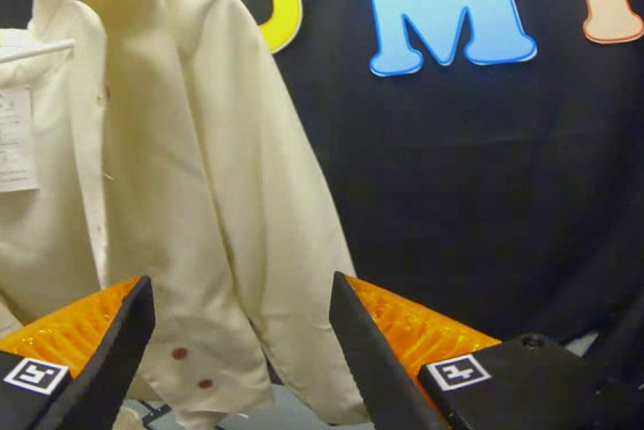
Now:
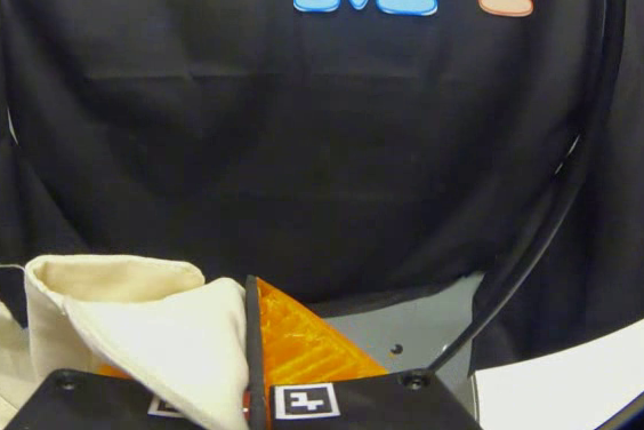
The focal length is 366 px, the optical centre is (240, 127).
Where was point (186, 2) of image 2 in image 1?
hidden
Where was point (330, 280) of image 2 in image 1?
hidden
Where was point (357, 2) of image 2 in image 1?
[443, 57]
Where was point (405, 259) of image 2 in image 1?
[518, 333]
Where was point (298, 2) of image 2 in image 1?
[376, 67]
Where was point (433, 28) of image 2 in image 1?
[535, 74]
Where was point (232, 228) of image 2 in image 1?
hidden
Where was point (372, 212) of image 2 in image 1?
[483, 290]
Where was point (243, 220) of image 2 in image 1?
hidden
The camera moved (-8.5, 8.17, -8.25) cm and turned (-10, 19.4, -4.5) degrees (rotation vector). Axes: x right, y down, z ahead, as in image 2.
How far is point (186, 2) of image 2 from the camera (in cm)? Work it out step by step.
In image 1: hidden, so can't triangulate
Depth ~ 92.5 cm
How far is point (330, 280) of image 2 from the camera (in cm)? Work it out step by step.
In image 1: hidden, so can't triangulate
Depth ~ 121.5 cm
